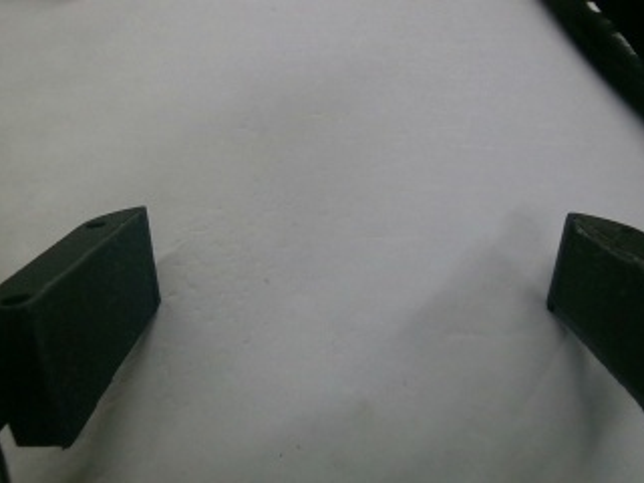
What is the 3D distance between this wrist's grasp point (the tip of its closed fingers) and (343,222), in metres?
0.010

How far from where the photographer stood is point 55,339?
6.0cm

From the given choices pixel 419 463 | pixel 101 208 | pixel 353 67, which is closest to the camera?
pixel 419 463

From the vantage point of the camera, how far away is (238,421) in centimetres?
8.8

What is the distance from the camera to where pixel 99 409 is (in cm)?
8.8

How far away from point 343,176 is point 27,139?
0.275 ft

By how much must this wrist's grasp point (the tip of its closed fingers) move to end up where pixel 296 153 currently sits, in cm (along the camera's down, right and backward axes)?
(-2.5, -1.8, -0.4)

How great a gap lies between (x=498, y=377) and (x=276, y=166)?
7.2 centimetres

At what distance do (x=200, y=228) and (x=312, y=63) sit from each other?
6.1cm

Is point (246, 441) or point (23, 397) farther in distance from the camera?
point (246, 441)

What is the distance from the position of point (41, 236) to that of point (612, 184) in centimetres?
14.5

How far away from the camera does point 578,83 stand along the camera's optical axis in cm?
13.0

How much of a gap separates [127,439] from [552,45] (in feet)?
0.520

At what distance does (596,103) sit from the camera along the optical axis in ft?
0.416

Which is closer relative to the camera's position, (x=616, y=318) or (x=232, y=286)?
(x=616, y=318)

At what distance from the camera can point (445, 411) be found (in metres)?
0.090

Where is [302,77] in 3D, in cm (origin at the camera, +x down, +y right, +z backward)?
(-4.8, -0.5, -12.7)

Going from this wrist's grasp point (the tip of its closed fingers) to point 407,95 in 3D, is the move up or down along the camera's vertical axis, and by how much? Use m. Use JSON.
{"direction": "up", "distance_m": 0.044}

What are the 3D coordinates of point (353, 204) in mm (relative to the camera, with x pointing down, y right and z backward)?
(-9, 8, -110)

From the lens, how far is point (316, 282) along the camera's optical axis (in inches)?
3.96

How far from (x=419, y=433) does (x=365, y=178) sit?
61mm

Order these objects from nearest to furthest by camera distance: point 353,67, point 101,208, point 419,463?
point 419,463 < point 101,208 < point 353,67

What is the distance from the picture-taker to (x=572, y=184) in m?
0.114

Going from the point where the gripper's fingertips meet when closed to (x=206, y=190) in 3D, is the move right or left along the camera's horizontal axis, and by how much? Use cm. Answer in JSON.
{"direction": "left", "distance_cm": 4.0}

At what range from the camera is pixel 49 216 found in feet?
0.348

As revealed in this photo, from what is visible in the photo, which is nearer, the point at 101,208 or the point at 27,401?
the point at 27,401

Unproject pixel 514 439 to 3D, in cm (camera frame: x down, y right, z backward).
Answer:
(4.0, 3.9, -8.7)
